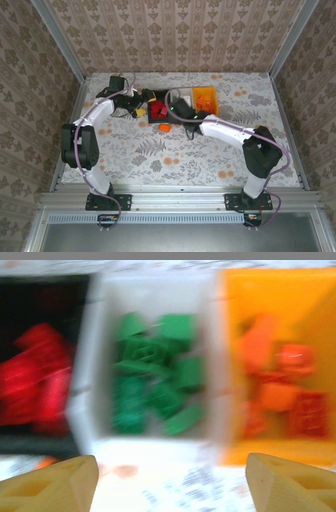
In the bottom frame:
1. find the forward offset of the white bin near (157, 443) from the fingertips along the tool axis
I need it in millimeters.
72
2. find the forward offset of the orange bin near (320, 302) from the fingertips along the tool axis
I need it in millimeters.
148
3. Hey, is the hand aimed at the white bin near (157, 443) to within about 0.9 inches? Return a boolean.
false
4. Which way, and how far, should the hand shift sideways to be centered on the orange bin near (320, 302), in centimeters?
right by 15.1
